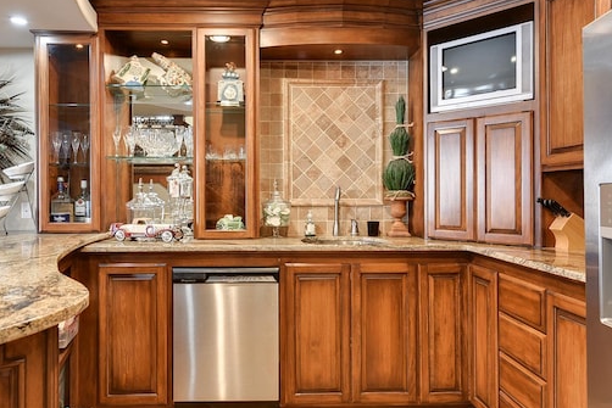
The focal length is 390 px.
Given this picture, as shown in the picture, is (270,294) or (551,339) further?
(270,294)

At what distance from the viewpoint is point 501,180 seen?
2.31 meters

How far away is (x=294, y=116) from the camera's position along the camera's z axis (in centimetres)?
288

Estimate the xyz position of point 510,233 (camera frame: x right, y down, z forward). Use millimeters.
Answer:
(1158, 167, 2272)

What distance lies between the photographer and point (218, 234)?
2.51 metres

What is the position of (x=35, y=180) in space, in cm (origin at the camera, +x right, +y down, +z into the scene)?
(-187, -16, 264)

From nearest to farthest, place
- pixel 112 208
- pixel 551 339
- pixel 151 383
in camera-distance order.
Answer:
pixel 551 339
pixel 151 383
pixel 112 208

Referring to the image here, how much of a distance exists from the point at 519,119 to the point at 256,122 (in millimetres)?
1545

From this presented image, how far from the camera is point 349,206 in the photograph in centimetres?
292

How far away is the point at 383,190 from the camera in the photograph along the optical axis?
2931 millimetres

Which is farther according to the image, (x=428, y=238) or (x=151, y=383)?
(x=428, y=238)

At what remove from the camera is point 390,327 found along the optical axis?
224cm

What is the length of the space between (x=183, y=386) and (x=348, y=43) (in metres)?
2.30

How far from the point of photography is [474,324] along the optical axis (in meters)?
2.21

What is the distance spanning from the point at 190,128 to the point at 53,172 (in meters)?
0.93

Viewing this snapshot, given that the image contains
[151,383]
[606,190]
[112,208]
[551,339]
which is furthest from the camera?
[112,208]

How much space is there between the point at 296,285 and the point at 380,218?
1006 millimetres

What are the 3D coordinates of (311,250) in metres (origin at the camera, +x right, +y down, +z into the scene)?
(0.03, 0.26, 2.21)

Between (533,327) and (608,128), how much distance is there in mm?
958

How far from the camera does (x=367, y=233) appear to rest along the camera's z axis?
288cm

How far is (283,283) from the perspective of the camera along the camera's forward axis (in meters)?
2.22

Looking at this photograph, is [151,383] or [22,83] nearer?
[151,383]

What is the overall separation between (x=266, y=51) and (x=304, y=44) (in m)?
0.28
